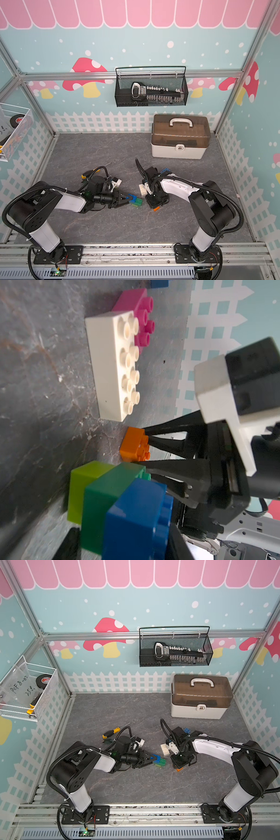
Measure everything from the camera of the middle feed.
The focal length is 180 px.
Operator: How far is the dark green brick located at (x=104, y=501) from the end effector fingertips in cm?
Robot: about 2.1cm
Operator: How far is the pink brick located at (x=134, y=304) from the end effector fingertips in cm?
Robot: about 14.3cm
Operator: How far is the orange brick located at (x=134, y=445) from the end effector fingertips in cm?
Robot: about 11.0cm
